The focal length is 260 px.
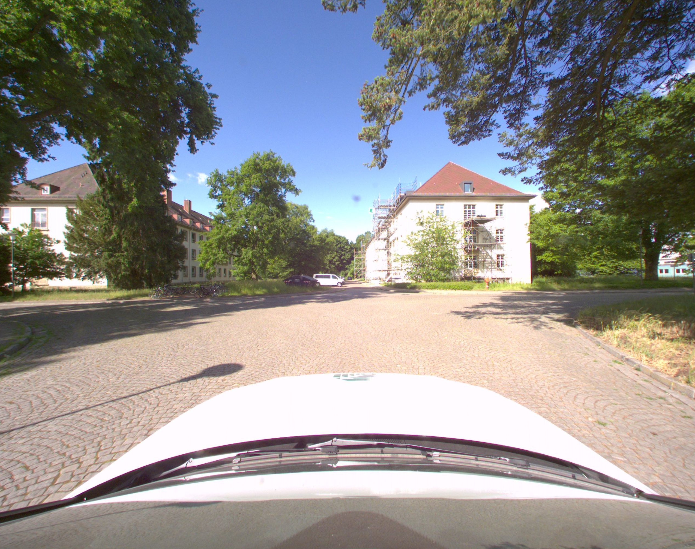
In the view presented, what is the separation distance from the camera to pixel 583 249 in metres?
23.9

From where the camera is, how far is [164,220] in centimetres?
2772

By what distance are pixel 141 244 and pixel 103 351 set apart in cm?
2516

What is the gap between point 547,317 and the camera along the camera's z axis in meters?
9.85

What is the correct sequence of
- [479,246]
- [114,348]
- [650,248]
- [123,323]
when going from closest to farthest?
[114,348] → [123,323] → [650,248] → [479,246]

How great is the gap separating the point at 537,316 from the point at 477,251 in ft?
92.9

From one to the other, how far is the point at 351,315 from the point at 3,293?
35047 mm

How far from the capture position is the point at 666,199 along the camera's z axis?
196 inches

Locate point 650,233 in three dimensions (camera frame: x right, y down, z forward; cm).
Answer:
(2744, -370, 2346)

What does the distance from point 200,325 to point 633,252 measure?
117 feet

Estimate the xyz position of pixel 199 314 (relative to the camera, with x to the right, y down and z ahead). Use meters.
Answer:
(-6.50, 1.74, 11.77)

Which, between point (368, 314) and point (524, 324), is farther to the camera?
point (368, 314)

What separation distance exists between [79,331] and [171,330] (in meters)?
3.41

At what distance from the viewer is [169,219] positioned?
2806 centimetres

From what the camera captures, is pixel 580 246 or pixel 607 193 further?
pixel 580 246

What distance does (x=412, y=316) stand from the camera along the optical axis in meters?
9.90

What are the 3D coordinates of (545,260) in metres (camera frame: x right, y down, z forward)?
(32.80, -2.24, 43.14)

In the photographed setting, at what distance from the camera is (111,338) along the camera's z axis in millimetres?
7608

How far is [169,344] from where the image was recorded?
6.48m

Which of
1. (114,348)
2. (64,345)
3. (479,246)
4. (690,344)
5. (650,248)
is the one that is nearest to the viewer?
(690,344)

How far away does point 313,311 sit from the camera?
11852mm

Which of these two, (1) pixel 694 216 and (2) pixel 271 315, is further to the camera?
(2) pixel 271 315

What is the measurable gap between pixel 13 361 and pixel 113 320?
5695mm
